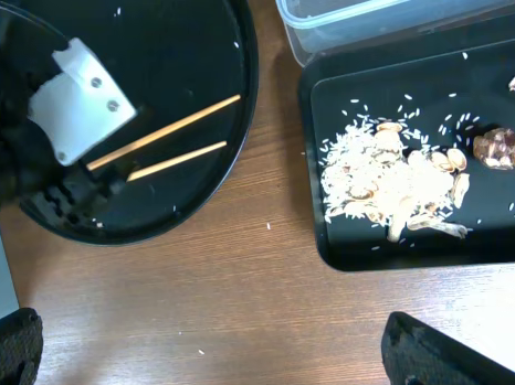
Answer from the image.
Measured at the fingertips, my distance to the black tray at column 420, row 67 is 326 mm.
